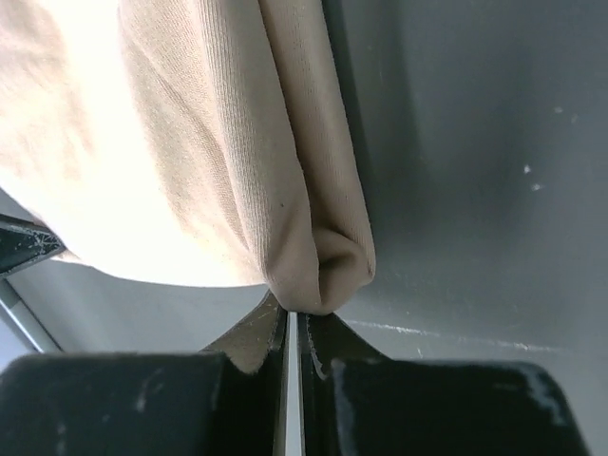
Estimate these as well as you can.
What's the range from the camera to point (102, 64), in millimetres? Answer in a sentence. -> Relative to the camera, point (102, 64) sits at a depth of 138 millimetres.
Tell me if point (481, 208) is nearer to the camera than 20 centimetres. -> yes
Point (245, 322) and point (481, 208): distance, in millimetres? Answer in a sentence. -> As the crow flies, point (245, 322) to point (481, 208) is 72 millimetres.
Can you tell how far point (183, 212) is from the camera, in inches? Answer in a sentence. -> In this image, the depth of point (183, 212) is roughly 5.7 inches.
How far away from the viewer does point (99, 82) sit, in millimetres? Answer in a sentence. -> Point (99, 82) lies at roughly 145 millimetres from the camera.
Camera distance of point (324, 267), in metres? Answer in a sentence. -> Point (324, 267) is at a depth of 0.117 metres.
